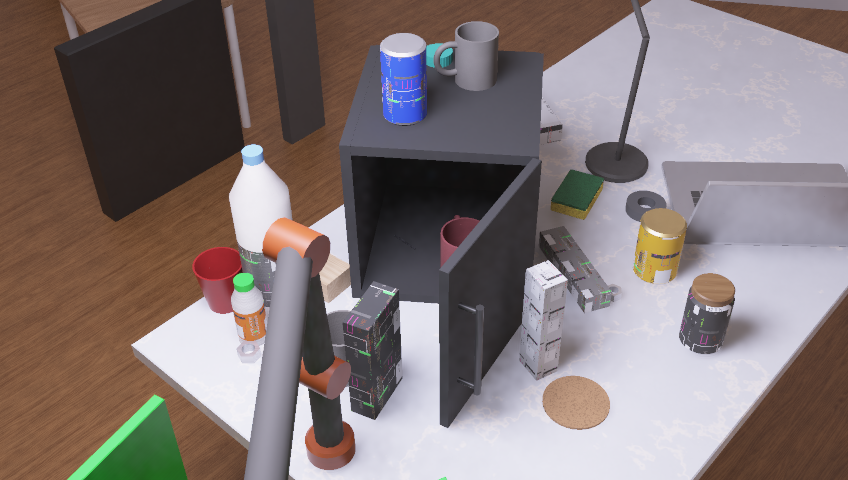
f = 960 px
> Is the can seen at (x=404, y=78) small enough across to fit a 0.04 m opening? Answer yes or no.
No.
> Between the roll of tape seen at (x=640, y=200) and the can seen at (x=404, y=78), which is at greater depth?
The roll of tape.
> Find the depth of the mug seen at (x=472, y=56). In metres, please.
1.46 m.
> What's the end-to-end length of the can seen at (x=404, y=78), in metres?
0.13 m.
